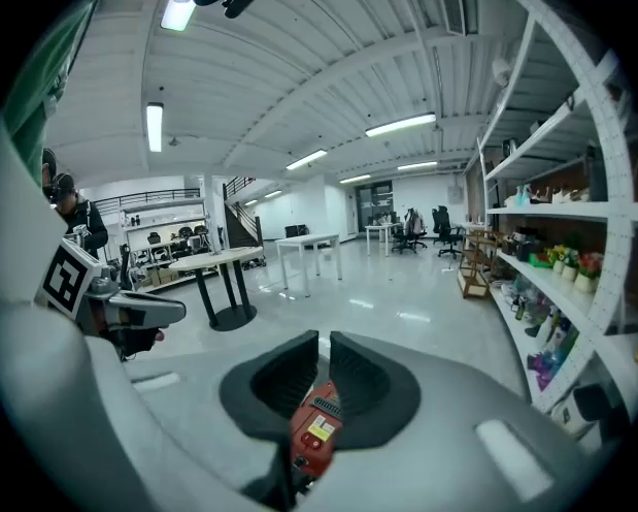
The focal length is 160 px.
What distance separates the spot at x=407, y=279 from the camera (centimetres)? 217.8cm.
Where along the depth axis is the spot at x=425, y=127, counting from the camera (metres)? 2.292m.
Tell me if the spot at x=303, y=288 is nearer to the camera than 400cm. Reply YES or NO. YES.
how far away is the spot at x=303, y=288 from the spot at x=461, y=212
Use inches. 232.3in.
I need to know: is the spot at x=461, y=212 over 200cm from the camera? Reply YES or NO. YES.
